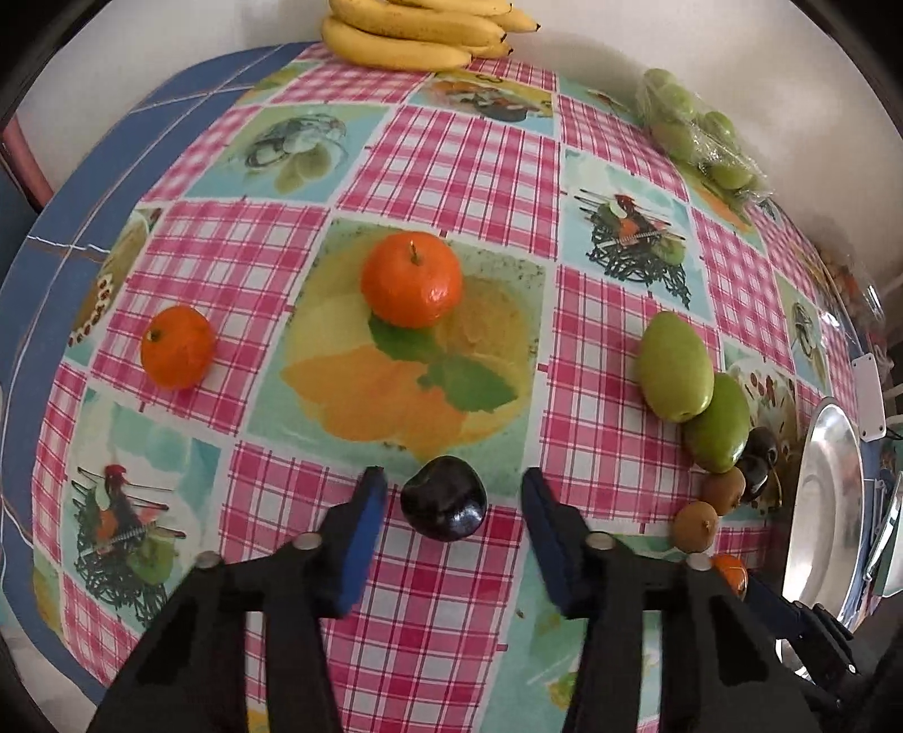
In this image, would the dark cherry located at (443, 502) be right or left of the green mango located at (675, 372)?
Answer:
left
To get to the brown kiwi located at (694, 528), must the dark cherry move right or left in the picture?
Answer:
right
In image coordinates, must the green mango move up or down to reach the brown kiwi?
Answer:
down
